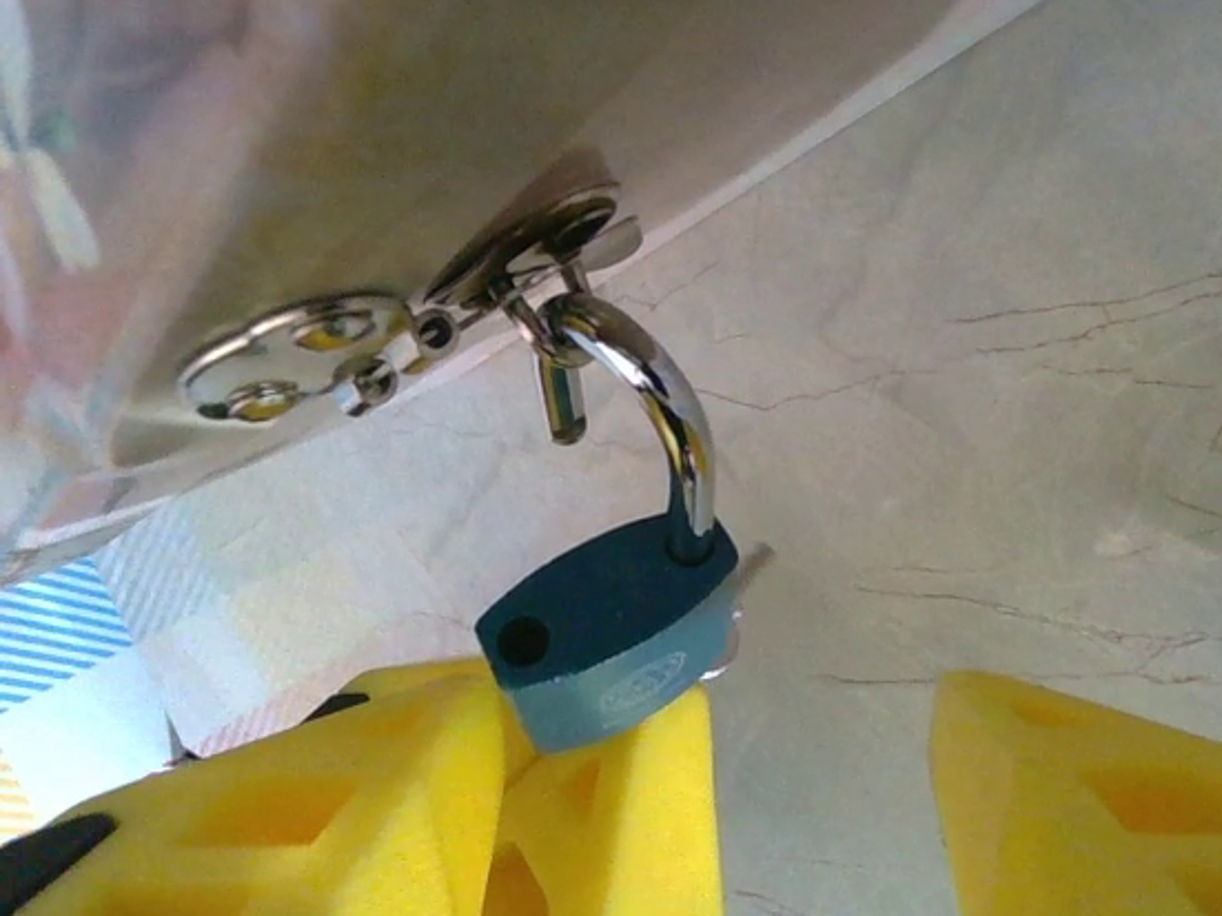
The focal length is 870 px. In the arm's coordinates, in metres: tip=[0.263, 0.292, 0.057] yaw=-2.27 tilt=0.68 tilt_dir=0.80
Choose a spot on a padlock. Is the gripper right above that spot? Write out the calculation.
Padlock: pixel (604, 635)
Going straight down, the gripper lands at: (915, 526)
Error right in the picture ≈ 0.000 m
Error up in the picture ≈ 0.020 m, ignoring height (the point only appears below the landing spot because of the viewpoint)
Picture right, in the arm's axes = (cos(yaw), sin(yaw)) = (cos(-2.27), sin(-2.27)) = (-0.644, -0.765)
Picture up, in the arm's axes = (-sin(yaw), cos(yaw)) = (0.765, -0.644)
Move = error right × picture right + error up × picture up = 0.000 × (-0.644, -0.765) + 0.020 × (0.765, -0.644) = (0.015, -0.013) m
New position = tip + move = (0.263, 0.292) + (0.015, -0.013) = (0.278, 0.279) m
Length of the move = √(0.015² + (-0.013)²) = 0.01985 m
Lined up (within 0.02 m)? 0.01985 < 0.02, so yes
